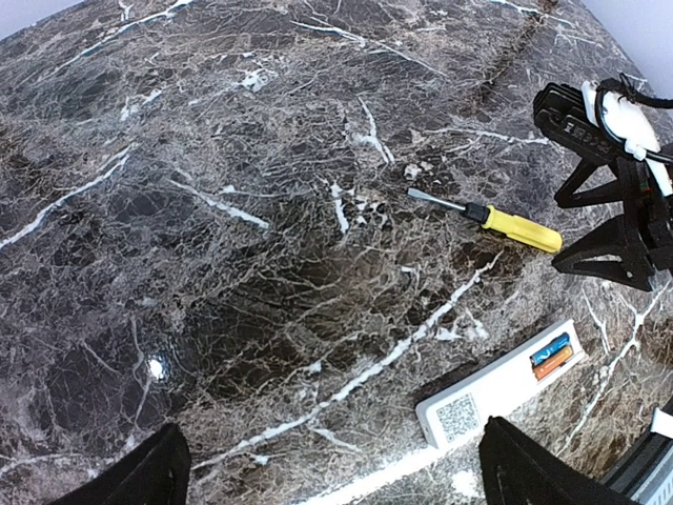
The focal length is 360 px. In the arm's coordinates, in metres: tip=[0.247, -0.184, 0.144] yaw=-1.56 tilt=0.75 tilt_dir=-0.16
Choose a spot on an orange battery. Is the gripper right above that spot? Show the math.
Orange battery: at (564, 355)
Spot straight below the gripper: (301, 403)
Error right in the picture ≈ 0.200 m
Error up in the picture ≈ 0.019 m
Picture right, in the arm's axes = (cos(yaw), sin(yaw)) = (cos(-1.56), sin(-1.56)) = (0.011, -1.000)
Picture up, in the arm's axes = (-sin(yaw), cos(yaw)) = (1.000, 0.011)
Move = error right × picture right + error up × picture up = 0.200 × (0.011, -1.000) + 0.019 × (1.000, 0.011) = (0.021, -0.200) m
Goal = tip + move = (0.247, -0.184) + (0.021, -0.200) = (0.268, -0.384) m
Distance to move = √(0.021² + (-0.200)²) = 0.201 m
Lined up (within 0.02 m)? 0.201 ≥ 0.02, so no
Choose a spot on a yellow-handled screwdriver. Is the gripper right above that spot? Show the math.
Yellow-handled screwdriver: at (522, 230)
Spot straight below the gripper: (301, 403)
Error right in the picture ≈ 0.174 m
Error up in the picture ≈ 0.121 m
Picture right, in the arm's axes = (cos(yaw), sin(yaw)) = (cos(-1.56), sin(-1.56)) = (0.011, -1.000)
Picture up, in the arm's axes = (-sin(yaw), cos(yaw)) = (1.000, 0.011)
Move = error right × picture right + error up × picture up = 0.174 × (0.011, -1.000) + 0.121 × (1.000, 0.011) = (0.123, -0.173) m
Goal = tip + move = (0.247, -0.184) + (0.123, -0.173) = (0.370, -0.357) m
Distance to move = √(0.123² + (-0.173)²) = 0.212 m
Lined up (within 0.02 m)? 0.212 ≥ 0.02, so no
